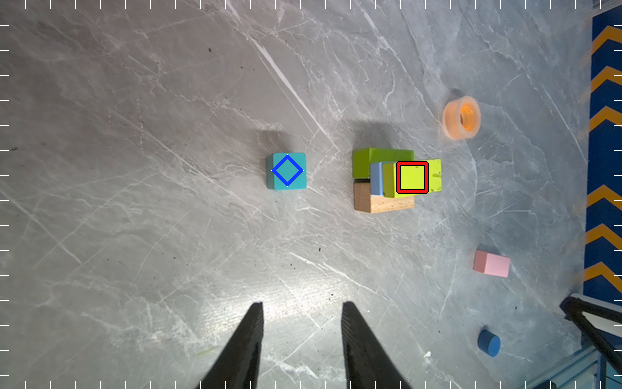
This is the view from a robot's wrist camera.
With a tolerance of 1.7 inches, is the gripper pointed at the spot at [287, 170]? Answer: Yes.
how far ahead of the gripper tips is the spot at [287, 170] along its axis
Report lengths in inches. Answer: 4.5 inches.
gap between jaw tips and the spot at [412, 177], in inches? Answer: 6.3 inches.
